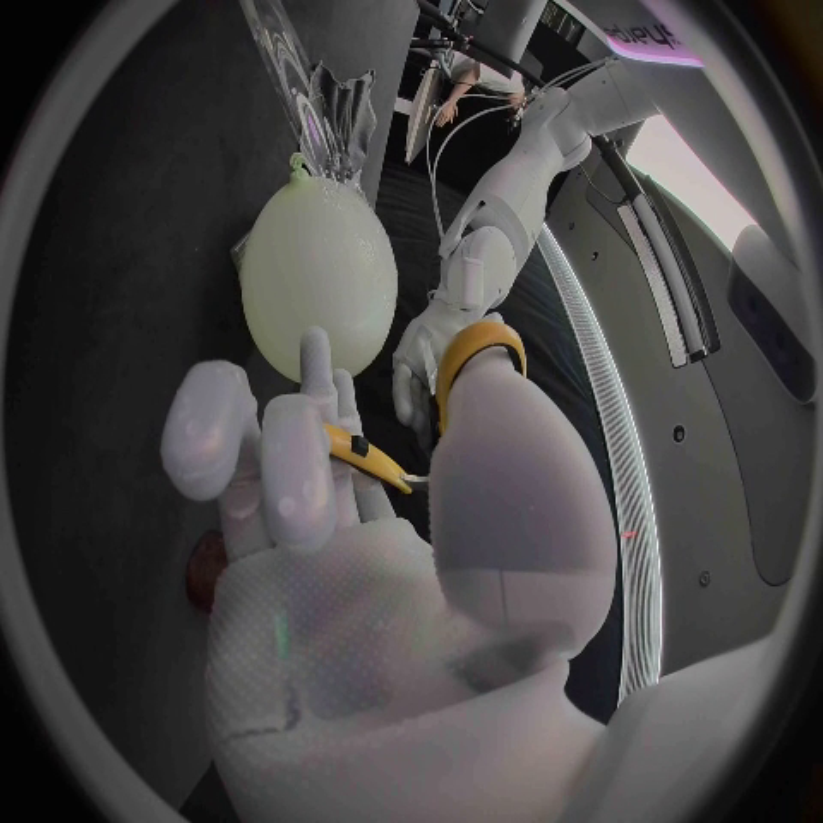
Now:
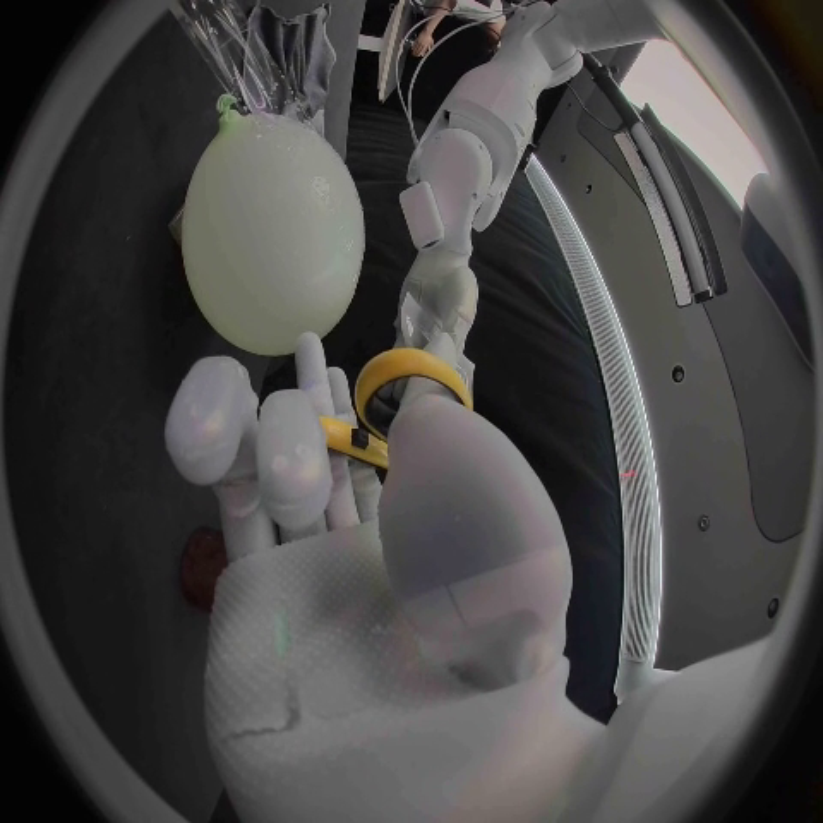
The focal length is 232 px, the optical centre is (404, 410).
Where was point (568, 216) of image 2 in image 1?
[575, 282]
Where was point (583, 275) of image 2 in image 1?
[588, 339]
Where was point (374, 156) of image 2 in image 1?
[397, 214]
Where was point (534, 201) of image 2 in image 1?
[543, 267]
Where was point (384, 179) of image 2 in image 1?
[404, 236]
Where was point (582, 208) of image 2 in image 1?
[588, 274]
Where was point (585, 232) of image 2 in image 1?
[591, 297]
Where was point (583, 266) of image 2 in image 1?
[588, 330]
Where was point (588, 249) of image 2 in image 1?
[593, 314]
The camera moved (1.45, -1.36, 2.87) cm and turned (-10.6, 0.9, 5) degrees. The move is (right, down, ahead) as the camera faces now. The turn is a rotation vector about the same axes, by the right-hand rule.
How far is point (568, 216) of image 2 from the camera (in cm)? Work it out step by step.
Same point in image 1: (575, 282)
Lens distortion: too large to triangulate
Depth ~ 136.2 cm
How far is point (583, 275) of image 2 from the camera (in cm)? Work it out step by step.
Same point in image 1: (588, 339)
Lens distortion: too large to triangulate
Depth ~ 126.3 cm
